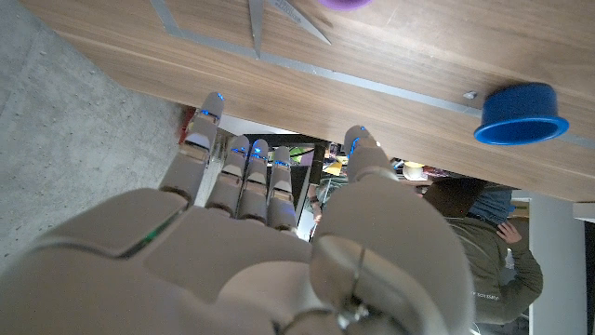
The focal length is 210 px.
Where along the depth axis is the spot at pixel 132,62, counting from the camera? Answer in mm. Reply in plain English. The spot at pixel 132,62 lies at roughly 396mm from the camera.
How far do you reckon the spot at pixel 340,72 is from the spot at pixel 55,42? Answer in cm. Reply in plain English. From the spot at pixel 340,72 to the spot at pixel 55,42 it is 47cm.
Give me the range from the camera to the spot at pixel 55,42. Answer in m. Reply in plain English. Seen from the camera, the spot at pixel 55,42 lies at a depth of 0.34m.
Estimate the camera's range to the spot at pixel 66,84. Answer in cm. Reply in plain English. From where the picture was taken, the spot at pixel 66,84 is about 38cm away.
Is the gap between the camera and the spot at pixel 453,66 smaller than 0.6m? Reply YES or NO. YES
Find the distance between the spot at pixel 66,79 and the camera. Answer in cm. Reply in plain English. The distance from the camera to the spot at pixel 66,79 is 38cm.
